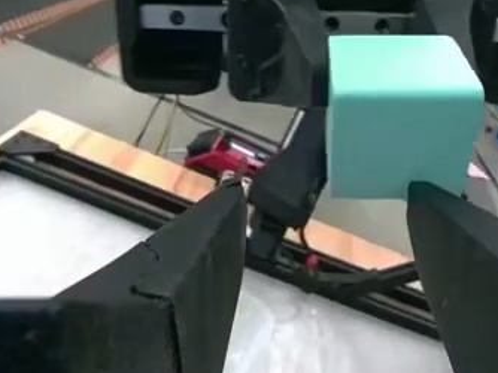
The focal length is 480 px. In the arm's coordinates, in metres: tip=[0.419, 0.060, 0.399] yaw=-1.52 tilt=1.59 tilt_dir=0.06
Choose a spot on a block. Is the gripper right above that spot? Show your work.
Block: pixel (401, 112)
Where the gripper would land: (330, 200)
Offset right in the image ≈ 0.003 m
Offset up in the image ≈ -0.009 m, after correcting for the viewing angle (in raw pixels, the point is above the landing spot)
Image right, in the arm's axes = (cos(yaw), sin(yaw)) = (cos(-1.52), sin(-1.52)) = (0.051, -0.999)
Image up, in the arm's axes = (-sin(yaw), cos(yaw)) = (0.999, 0.051)
Move = offset right × image right + offset up × image up = 0.003 × (0.051, -0.999) + (-0.009) × (0.999, 0.051) = (-0.009, -0.003) m
Target = tip + move = (0.419, 0.060) + (-0.009, -0.003) = (0.410, 0.057) m
Length of the move = √((-0.009)² + (-0.003)²) = 0.009 m
Lined up (within 0.02 m)? 0.009 < 0.02, so yes
